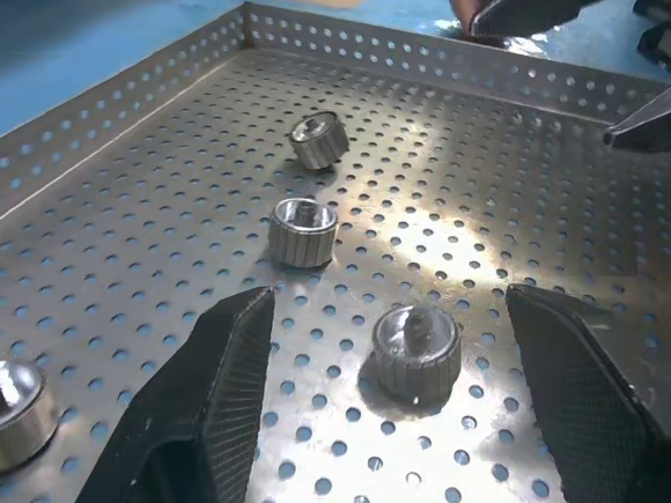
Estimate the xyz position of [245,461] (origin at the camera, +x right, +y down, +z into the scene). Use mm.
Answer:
(-15, 36, 77)

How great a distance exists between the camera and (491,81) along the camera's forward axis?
0.367 m

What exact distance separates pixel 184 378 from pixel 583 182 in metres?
0.299

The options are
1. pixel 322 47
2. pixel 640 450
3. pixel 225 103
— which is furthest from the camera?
pixel 322 47

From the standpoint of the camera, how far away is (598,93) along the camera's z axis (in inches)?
13.42

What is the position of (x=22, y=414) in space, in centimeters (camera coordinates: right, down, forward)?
(-10.9, 5.7, 15.7)

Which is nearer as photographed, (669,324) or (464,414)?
(464,414)

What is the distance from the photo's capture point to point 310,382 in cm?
19.0

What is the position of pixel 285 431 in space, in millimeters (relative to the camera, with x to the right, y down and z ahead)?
(-19, 70, 174)

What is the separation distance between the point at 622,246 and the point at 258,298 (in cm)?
23.7

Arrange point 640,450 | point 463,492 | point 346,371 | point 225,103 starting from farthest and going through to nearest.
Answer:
point 225,103, point 346,371, point 463,492, point 640,450

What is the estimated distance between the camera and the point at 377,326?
0.187 m

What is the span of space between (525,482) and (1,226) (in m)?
0.291

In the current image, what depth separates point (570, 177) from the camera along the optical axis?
298mm

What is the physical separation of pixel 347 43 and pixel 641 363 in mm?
386

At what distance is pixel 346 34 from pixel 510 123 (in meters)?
0.160

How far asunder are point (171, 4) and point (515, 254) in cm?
49.2

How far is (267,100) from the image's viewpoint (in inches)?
14.40

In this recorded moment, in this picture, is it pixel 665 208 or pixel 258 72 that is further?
pixel 258 72

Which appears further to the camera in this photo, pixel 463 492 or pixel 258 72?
pixel 258 72

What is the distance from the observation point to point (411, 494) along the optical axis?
0.159 meters

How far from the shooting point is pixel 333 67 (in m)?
0.406

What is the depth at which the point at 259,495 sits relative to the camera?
158mm
